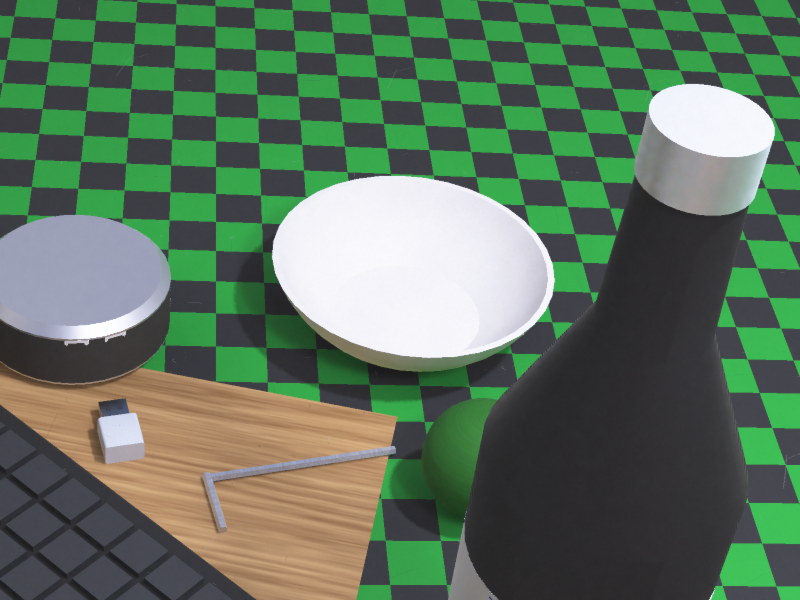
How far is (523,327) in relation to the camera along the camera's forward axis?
2.377ft

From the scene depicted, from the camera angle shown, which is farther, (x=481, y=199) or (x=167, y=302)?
(x=481, y=199)

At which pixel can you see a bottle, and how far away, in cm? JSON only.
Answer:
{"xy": [631, 392], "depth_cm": 41.5}

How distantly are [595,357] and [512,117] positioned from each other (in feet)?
1.68

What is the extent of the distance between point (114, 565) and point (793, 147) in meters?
0.49

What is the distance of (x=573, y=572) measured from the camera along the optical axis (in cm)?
43.5

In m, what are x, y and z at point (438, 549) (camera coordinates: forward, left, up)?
(0.669, -0.016, -0.103)

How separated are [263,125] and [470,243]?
154mm

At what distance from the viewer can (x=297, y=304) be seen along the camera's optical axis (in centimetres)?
71.9

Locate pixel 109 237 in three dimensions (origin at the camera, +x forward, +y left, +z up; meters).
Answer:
(0.741, 0.133, 0.029)

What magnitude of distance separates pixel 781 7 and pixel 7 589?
65.9 centimetres

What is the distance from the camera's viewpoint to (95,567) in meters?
0.62

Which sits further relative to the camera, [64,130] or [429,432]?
[64,130]

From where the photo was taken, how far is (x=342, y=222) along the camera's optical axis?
792 mm

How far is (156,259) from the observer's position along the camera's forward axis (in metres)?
0.73

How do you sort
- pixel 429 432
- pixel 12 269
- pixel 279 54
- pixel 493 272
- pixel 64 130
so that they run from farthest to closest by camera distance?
pixel 279 54, pixel 64 130, pixel 493 272, pixel 12 269, pixel 429 432

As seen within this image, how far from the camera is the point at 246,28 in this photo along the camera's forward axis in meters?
0.96

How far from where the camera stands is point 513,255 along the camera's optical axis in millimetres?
783

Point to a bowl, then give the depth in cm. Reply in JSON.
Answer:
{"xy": [412, 271], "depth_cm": 79.7}
